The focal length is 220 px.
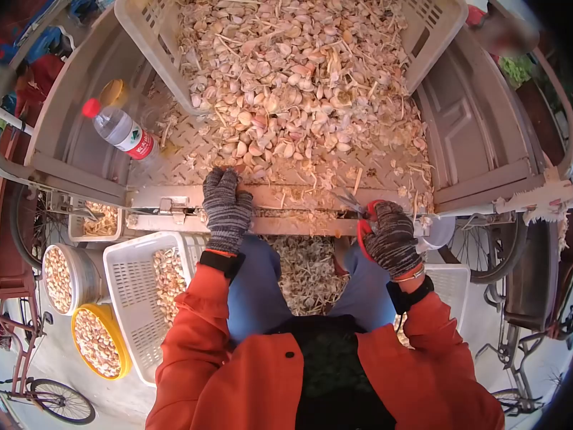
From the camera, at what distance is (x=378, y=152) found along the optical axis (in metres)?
0.446

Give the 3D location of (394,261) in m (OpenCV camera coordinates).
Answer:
(0.174, 0.073, 0.316)

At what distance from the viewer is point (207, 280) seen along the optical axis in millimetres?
299

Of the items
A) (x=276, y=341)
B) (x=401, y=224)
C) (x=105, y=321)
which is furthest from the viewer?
(x=105, y=321)

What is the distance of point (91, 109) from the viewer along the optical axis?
0.702ft

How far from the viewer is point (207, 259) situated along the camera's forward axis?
0.332 meters

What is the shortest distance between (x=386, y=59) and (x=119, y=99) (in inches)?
21.80

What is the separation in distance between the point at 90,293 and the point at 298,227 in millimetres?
910

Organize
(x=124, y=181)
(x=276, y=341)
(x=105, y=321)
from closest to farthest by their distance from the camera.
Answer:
1. (x=276, y=341)
2. (x=124, y=181)
3. (x=105, y=321)

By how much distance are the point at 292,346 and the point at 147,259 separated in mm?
818

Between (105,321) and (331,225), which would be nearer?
(331,225)

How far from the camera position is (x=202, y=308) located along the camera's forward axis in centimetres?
28.2

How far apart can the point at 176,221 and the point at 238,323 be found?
0.832 feet

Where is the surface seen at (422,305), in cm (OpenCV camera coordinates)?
(22.9, 14.7, 29.1)

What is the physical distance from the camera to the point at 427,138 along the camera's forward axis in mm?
437

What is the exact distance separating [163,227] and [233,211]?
0.696 feet

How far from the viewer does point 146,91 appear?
445mm

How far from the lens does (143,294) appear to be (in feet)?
2.341

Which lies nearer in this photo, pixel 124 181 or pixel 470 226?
pixel 470 226

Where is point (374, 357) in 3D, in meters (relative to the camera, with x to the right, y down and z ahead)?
(0.122, 0.187, 0.231)

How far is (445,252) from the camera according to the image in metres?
0.862

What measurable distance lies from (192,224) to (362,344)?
38.6 cm

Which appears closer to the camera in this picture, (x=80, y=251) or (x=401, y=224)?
(x=401, y=224)
